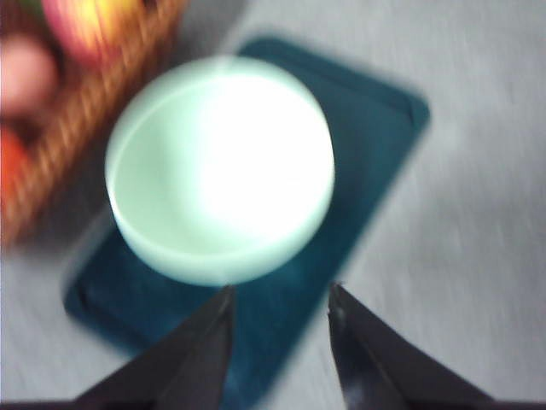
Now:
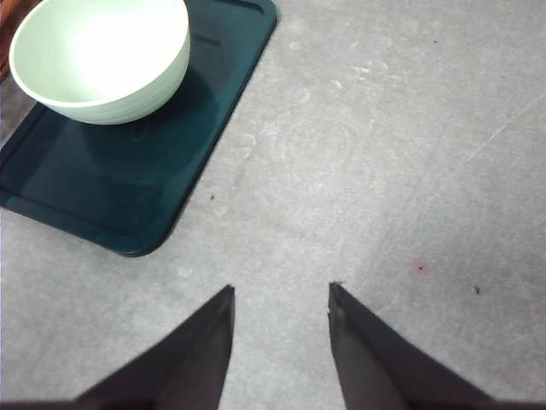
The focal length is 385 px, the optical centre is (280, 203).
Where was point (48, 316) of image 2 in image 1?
out of view
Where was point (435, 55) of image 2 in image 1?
out of view
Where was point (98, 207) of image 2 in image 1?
hidden
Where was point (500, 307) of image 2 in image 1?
out of view
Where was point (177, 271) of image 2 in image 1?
out of view
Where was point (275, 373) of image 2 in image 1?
out of view
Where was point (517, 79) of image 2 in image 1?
out of view
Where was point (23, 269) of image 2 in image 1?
hidden
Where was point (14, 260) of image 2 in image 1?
hidden
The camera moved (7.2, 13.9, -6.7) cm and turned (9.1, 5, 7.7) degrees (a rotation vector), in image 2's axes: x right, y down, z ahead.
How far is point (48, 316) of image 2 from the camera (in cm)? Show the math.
Same point in image 1: out of view, so can't triangulate
Depth by eye ≈ 26.6 cm
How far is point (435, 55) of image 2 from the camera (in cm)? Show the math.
Same point in image 1: out of view, so can't triangulate
Depth by eye ≈ 33.6 cm
